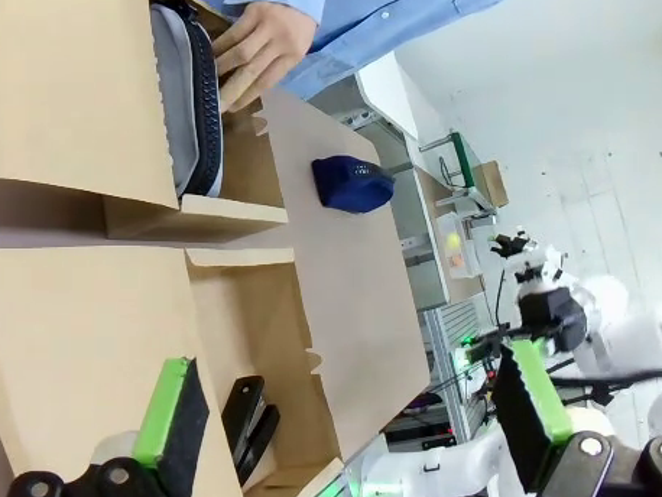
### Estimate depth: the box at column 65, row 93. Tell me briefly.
291mm from the camera.

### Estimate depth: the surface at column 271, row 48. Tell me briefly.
506mm from the camera.

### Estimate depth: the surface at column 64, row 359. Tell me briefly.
250mm from the camera.

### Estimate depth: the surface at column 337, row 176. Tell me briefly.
873mm from the camera.

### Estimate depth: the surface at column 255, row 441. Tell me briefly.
507mm from the camera.

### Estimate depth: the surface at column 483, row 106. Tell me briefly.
3519mm from the camera.

